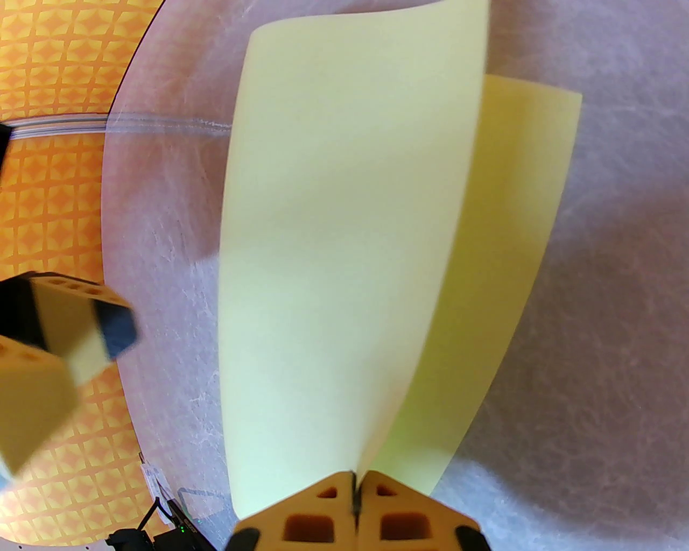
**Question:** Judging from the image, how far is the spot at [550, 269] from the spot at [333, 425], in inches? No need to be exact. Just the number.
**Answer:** 4

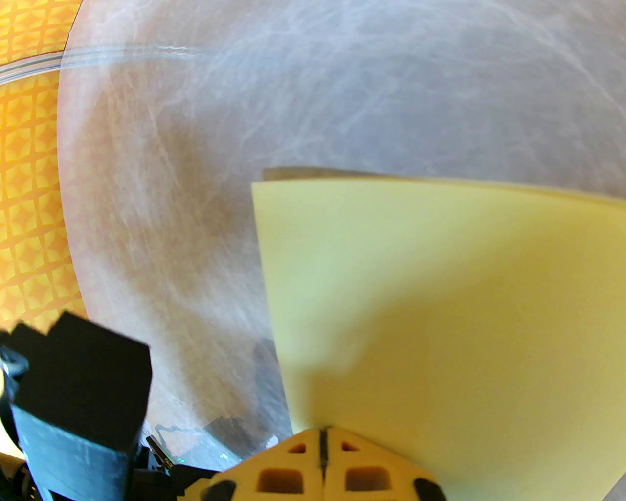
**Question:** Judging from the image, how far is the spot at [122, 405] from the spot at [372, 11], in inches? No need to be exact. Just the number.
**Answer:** 4

